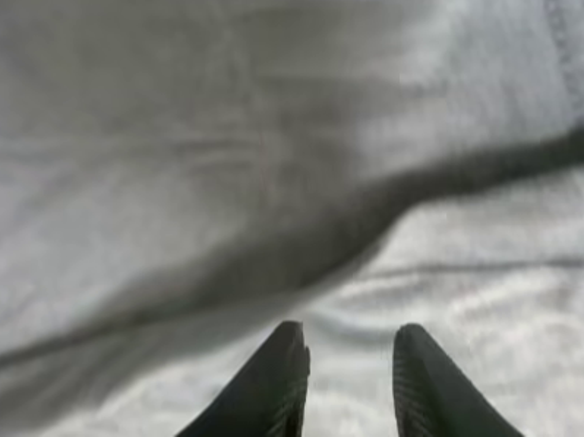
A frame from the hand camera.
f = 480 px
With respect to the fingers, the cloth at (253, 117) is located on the left.
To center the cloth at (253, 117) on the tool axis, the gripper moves 2.2 centimeters to the left and 3.6 centimeters up.
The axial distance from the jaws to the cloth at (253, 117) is 3.5 centimeters.
